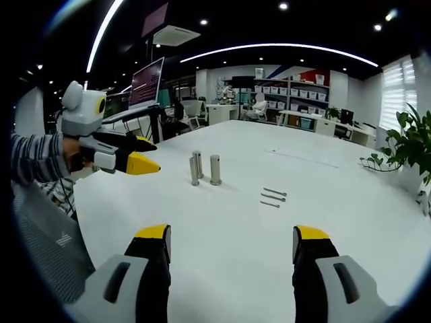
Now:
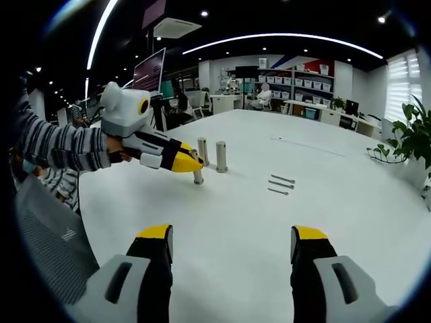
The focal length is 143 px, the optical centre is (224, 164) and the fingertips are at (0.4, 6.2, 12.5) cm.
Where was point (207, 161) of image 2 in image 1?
[202, 173]
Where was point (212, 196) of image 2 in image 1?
[207, 207]
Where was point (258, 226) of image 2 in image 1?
[251, 237]
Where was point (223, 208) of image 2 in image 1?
[217, 219]
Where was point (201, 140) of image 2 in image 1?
[195, 154]
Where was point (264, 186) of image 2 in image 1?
[257, 199]
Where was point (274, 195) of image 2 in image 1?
[266, 208]
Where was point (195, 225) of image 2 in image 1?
[191, 233]
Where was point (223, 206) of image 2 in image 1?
[217, 217]
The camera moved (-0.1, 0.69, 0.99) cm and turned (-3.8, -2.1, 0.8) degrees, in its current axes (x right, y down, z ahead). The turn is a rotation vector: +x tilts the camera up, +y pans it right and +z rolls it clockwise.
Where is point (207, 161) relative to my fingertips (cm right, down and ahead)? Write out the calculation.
In image 1: (202, 173)
Lens distortion: small
With the camera's turn undone = (202, 173) rotated by (3.8, 2.1, -0.8) degrees = (207, 164)
Disparity in y = 164 - 161 = 3 px, too small to triangulate
Estimated depth: about 33.2 cm
Right of the camera = (x - centre x) * depth / focal length = (207 - 224) * 33.2 / 143 = -3.9 cm
Down from the camera = (y - centre y) * depth / focal length = (161 - 164) * 33.2 / 143 = -0.7 cm
From the fingertips = (right, down, depth) - fingertips = (-3.9, -0.7, 33.2) - (0.4, 6.2, 12.5) = (-4.3, -6.9, 20.7) cm
Would the fingertips close on that exact spot? no
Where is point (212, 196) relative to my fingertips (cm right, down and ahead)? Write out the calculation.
In image 1: (207, 207)
Lens distortion: small
With the camera's turn undone = (207, 207) rotated by (3.8, 2.1, -0.8) degrees = (213, 197)
Disparity in x = 213 - 212 = 1 px, too small to triangulate
Estimated depth: about 24.0 cm
Right of the camera = (x - centre x) * depth / focal length = (212 - 224) * 24.0 / 143 = -2.0 cm
Down from the camera = (y - centre y) * depth / focal length = (196 - 164) * 24.0 / 143 = 5.4 cm
From the fingertips = (right, down, depth) - fingertips = (-2.0, 5.4, 24.0) - (0.4, 6.2, 12.5) = (-2.4, -0.8, 11.5) cm
Would the fingertips close on that exact spot? no
